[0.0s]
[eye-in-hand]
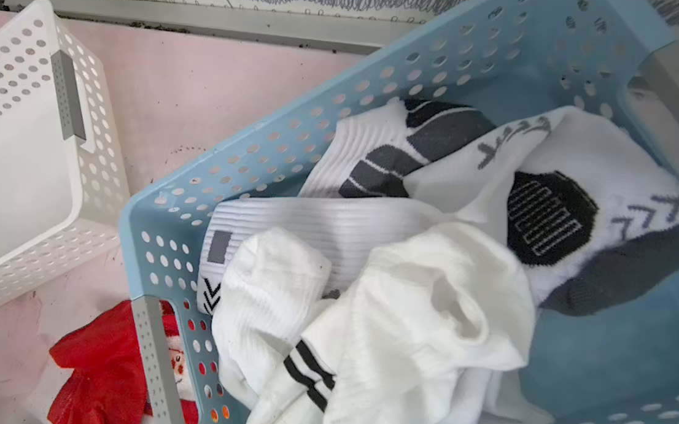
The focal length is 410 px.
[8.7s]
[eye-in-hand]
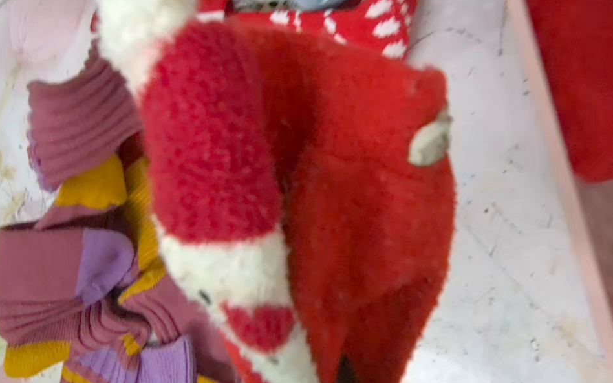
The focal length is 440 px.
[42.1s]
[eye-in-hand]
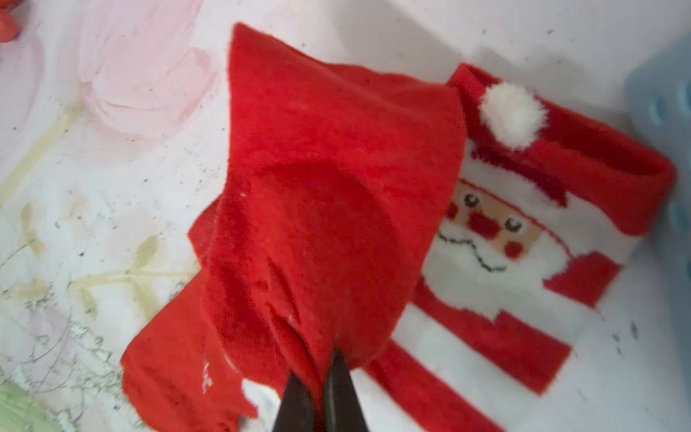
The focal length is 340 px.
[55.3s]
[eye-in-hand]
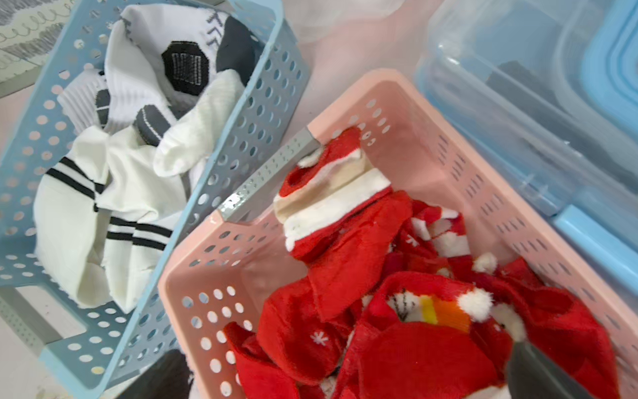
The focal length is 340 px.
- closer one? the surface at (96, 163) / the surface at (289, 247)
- The surface at (289, 247)
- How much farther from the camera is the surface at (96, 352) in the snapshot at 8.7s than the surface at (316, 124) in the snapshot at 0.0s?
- 9.7 cm
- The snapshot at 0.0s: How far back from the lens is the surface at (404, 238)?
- 23.1 cm
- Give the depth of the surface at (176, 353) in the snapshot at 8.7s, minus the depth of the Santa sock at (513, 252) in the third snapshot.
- 18.9 cm
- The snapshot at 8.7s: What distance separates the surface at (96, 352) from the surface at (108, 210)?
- 11.3 cm
